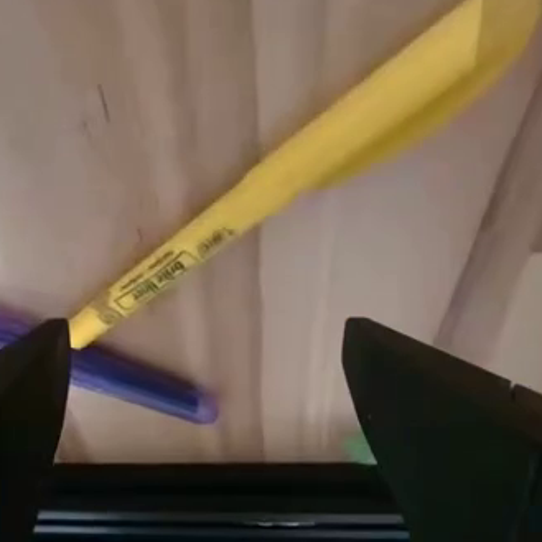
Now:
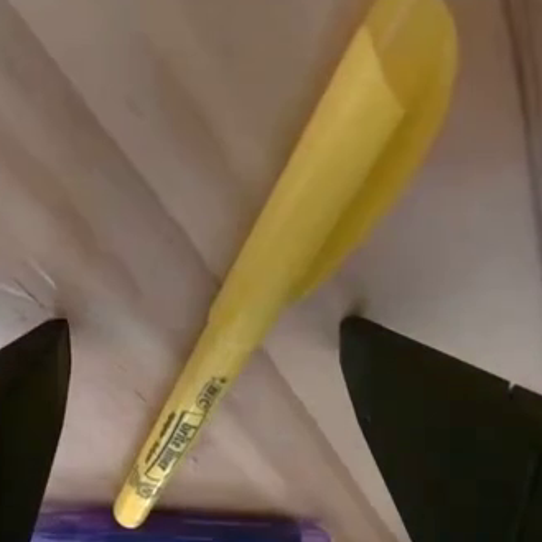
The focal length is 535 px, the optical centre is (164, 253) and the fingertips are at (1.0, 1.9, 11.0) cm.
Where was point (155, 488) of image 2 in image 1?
[119, 316]
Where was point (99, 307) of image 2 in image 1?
[155, 136]
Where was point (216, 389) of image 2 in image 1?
[221, 239]
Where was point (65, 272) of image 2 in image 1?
[145, 98]
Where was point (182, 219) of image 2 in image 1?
[261, 93]
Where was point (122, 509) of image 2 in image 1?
[76, 330]
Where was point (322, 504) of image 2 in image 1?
[226, 381]
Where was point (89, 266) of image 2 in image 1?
[169, 101]
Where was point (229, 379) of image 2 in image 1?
[236, 233]
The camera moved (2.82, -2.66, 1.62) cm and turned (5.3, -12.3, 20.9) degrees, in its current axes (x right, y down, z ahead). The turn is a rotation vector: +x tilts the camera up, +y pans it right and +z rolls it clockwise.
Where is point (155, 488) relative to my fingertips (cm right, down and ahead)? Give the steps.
Match in image 1: (119, 316)
Lens distortion: small
Corrected for the turn = (119, 316) rotated by (-5.3, 12.3, -20.9) degrees = (267, 358)
Shift in y = 358 - 488 = -130 px
Pixels from centre = 358 - 253 = 105 px
Depth = (focal length × move down - pixels from centre × move ahead) / shift = (535 × (-2.66) - 105 × 1.62) / (-130) = (-1423.1 - 170.1) / (-130) = -1593.2 / (-130) = 12.3 cm
Right of the camera = (x - centre x) × depth / focal length = (155 - 164) × 12.3 / 535 = -0.2 cm
Down from the camera = (y - centre y) × depth / focal length = (488 - 253) × 12.3 / 535 = 5.4 cm
From the fingertips = (right, down, depth) - fingertips = (-0.2, 5.4, 12.3) - (1.0, 1.9, 11.0) = (-1.2, 3.5, 1.3) cm
Would closing now pinch that exact spot? no
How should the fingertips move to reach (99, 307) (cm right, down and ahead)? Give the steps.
Match in image 1: (155, 136)
Lens distortion: small
Corrected for the turn = (155, 136) rotated by (-5.3, 12.3, -20.9) degrees = (235, 175)
Shift in x = 235 - 99 = 136 px
Pixels from centre = 235 - 164 = 71 px
Depth = (focal length × move right - pixels from centre × move ahead) / shift = (535 × 2.82 - 71 × 1.62) / 136 = (1508.7 - 115.02) / 136 = 1393.68 / 136 = 10.2 cm
Right of the camera = (x - centre x) × depth / focal length = (99 - 164) × 10.2 / 535 = -1.2 cm
Down from the camera = (y - centre y) × depth / focal length = (307 - 253) × 10.2 / 535 = 1.0 cm
From the fingertips = (right, down, depth) - fingertips = (-1.2, 1.0, 10.2) - (1.0, 1.9, 11.0) = (-2.2, -0.9, -0.8) cm
Would closing now pinch that exact spot? maybe
